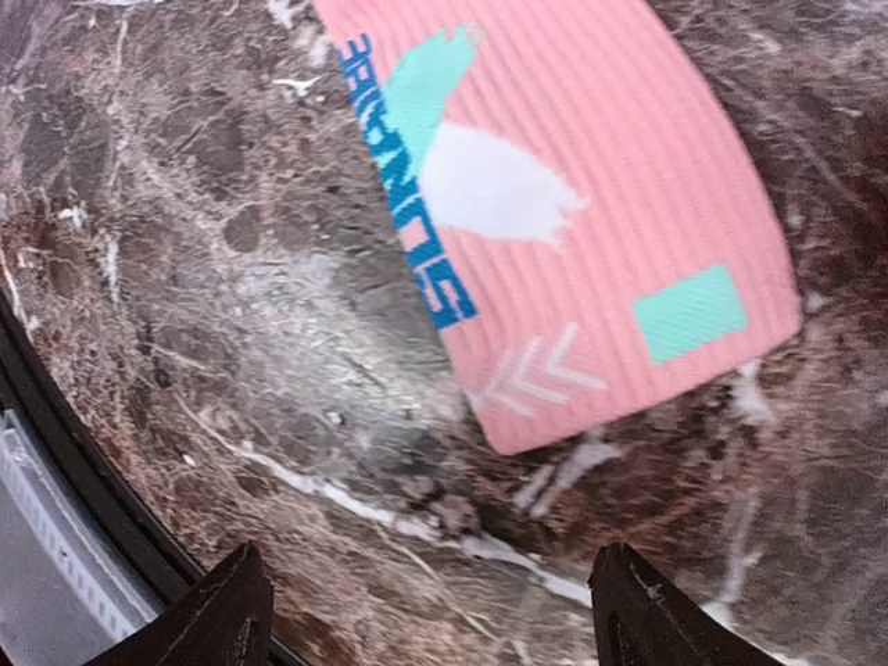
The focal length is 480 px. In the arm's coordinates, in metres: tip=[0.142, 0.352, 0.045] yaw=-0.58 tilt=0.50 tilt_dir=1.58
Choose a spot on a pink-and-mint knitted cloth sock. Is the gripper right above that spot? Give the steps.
Pink-and-mint knitted cloth sock: at (587, 225)
Spot straight below the gripper: (468, 515)
Gap right in the picture: about 0.031 m
Gap up in the picture: about 0.077 m
Picture right, in the arm's axes = (cos(yaw), sin(yaw)) = (cos(-0.58), sin(-0.58)) = (0.836, -0.548)
Picture up, in the arm's axes = (-sin(yaw), cos(yaw)) = (0.548, 0.836)
Move = gap right * picture right + gap up * picture up = 0.031 * (0.836, -0.548) + 0.077 * (0.548, 0.836) = (0.068, 0.047) m
New position = tip + move = (0.142, 0.352) + (0.068, 0.047) = (0.210, 0.399) m
Length of the move = sqrt(0.068^2 + 0.047^2) = 0.083 m
Lined up (within 0.02 m)? 0.083 >= 0.02, so no
